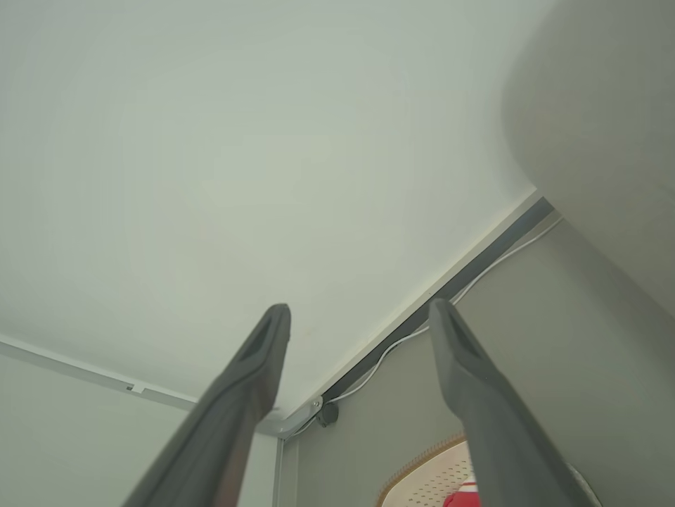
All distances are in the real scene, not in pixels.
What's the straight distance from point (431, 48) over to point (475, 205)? ~0.292 meters.
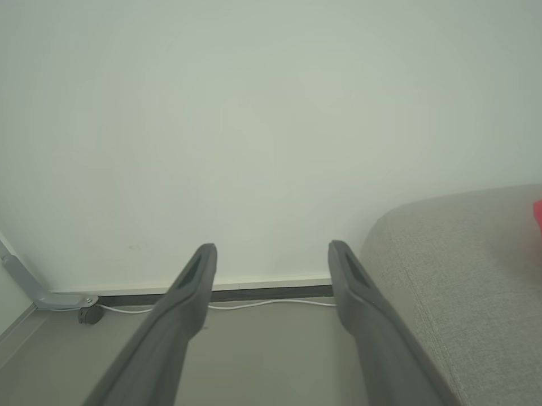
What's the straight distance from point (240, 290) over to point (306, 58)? ~0.575 meters.
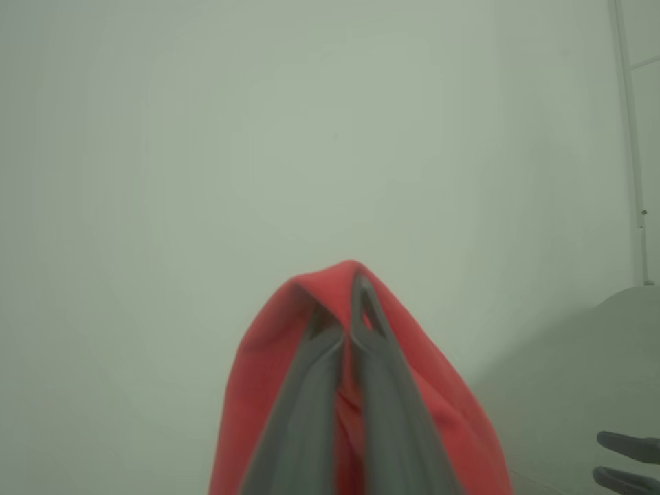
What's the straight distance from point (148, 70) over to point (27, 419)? ~0.482 meters.
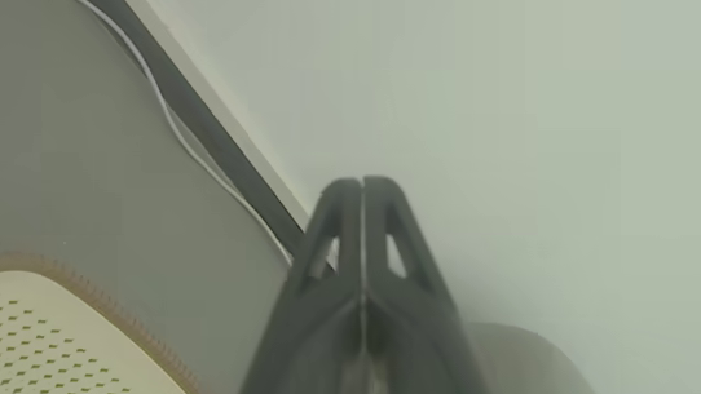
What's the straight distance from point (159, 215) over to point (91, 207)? ~0.093 meters.
